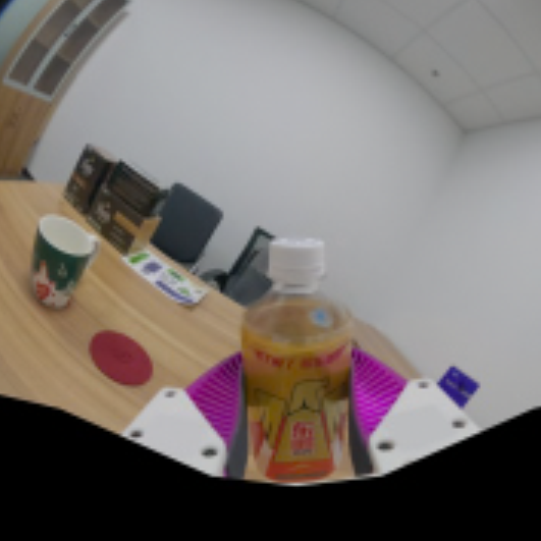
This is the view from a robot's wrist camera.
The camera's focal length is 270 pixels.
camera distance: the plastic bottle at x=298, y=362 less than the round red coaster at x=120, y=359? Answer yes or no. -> Yes.
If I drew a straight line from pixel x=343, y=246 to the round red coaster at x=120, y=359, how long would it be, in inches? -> A straight line from pixel x=343, y=246 to the round red coaster at x=120, y=359 would be 65.4 in long.
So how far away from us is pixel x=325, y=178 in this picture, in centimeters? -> The camera is separated from pixel x=325, y=178 by 164.9 cm.
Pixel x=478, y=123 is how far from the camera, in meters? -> The distance between the lens and pixel x=478, y=123 is 1.405 m.
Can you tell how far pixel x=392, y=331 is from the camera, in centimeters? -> In camera coordinates, pixel x=392, y=331 has a depth of 152.2 cm.
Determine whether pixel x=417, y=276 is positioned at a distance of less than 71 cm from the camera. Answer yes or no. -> No.
